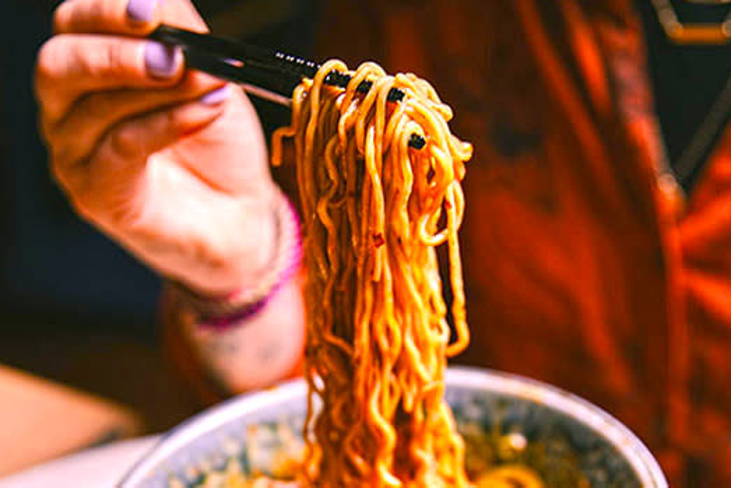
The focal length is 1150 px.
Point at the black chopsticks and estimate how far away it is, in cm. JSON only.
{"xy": [259, 67], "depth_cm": 43.1}
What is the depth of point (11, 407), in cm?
60.2
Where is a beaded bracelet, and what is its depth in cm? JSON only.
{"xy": [264, 285], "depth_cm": 58.8}
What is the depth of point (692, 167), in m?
0.660
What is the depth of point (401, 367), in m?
0.480
